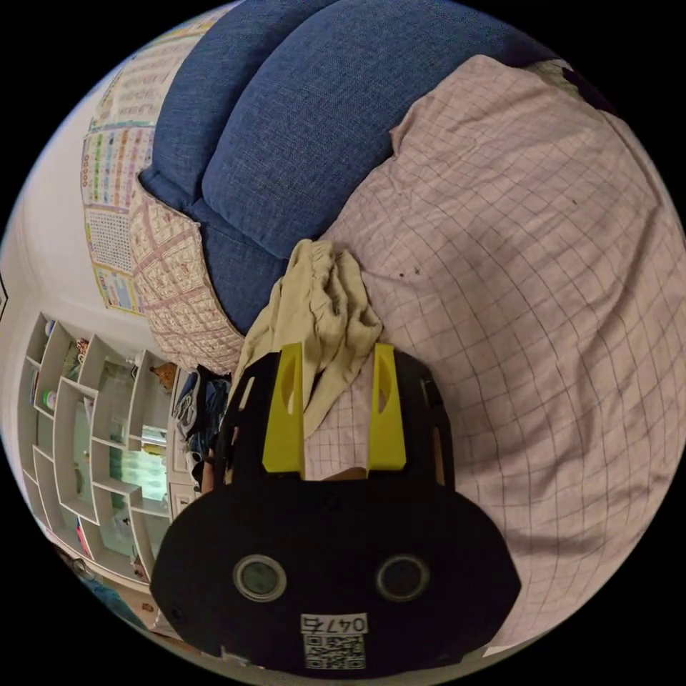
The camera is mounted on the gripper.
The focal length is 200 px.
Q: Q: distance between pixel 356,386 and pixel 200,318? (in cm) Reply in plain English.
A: From pixel 356,386 to pixel 200,318 it is 71.2 centimeters.
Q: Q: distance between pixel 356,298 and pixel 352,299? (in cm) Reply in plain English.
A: From pixel 356,298 to pixel 352,299 it is 0.6 centimeters.
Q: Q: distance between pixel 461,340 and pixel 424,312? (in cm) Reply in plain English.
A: From pixel 461,340 to pixel 424,312 it is 5.0 centimeters.
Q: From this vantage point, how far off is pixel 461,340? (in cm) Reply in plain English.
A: The distance between the lens and pixel 461,340 is 15.3 centimeters.
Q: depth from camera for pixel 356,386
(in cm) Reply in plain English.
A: In this image, the depth of pixel 356,386 is roughly 25.0 centimeters.
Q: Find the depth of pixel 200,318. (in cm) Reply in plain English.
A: The estimated depth of pixel 200,318 from the camera is 64.4 centimeters.
